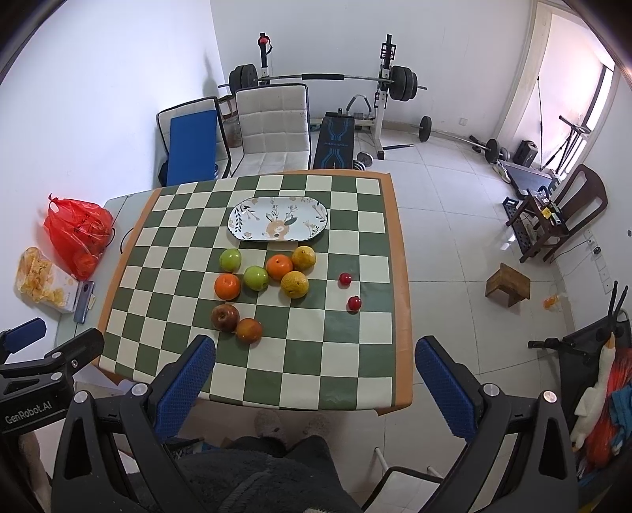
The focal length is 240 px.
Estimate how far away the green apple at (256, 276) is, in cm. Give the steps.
Real size ≈ 5.7 cm
Edges: (256, 265), (256, 290)
Apparent size = 290 - 265 = 25 px
Depth = focal length × real size / apparent size = 240 × 5.7 / 25 = 54.7 cm
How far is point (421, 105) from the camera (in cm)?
191.3
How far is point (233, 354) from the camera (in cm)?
49.5
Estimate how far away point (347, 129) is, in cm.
182.1
